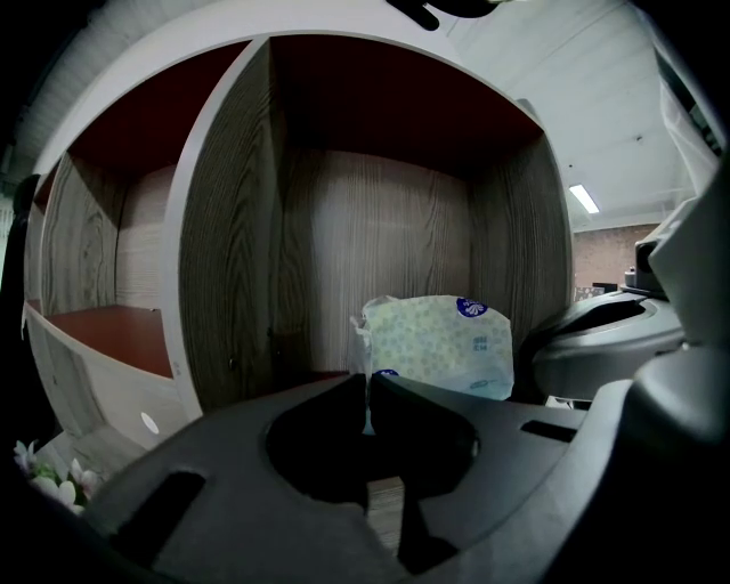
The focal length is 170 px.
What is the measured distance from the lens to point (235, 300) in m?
0.087

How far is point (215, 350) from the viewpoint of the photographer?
0.065 m

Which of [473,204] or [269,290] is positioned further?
[473,204]

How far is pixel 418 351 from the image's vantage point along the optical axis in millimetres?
122

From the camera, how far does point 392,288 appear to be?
0.196 m

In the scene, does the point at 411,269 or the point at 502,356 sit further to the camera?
the point at 411,269

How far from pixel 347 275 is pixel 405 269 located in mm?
68

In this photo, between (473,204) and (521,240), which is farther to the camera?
(473,204)

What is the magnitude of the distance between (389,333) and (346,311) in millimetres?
77

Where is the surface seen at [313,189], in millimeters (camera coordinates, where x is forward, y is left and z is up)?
(171, 59, 112)

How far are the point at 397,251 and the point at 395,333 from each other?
0.107 meters

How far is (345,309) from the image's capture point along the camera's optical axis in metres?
0.187

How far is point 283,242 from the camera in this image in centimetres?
16.9

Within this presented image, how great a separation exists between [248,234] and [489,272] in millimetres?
242

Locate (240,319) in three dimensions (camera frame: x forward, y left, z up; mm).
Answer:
(92, 77, -18)

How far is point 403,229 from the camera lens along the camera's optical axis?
0.194m

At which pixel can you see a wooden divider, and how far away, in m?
(227, 251), 0.076 m

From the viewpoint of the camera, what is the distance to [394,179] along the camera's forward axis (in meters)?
0.188
